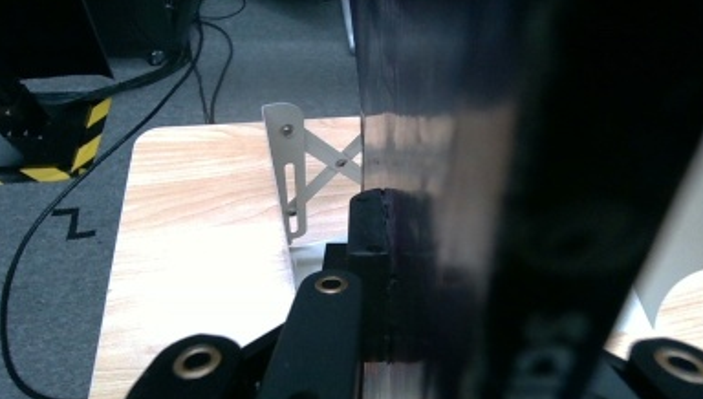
I want to know how far the spot at pixel column 86, row 35 is from the spot at pixel column 88, row 341. Measure in meters.

0.794

Give me the depth of the spot at pixel column 66, row 348. Measure in meters.

0.873

Which one is less deep in the scene, the spot at pixel column 200, row 350 or the spot at pixel column 88, row 341?

spot at pixel column 200, row 350

Where along the depth axis is the spot at pixel column 182, row 99, counting from the camera in meters?

1.327

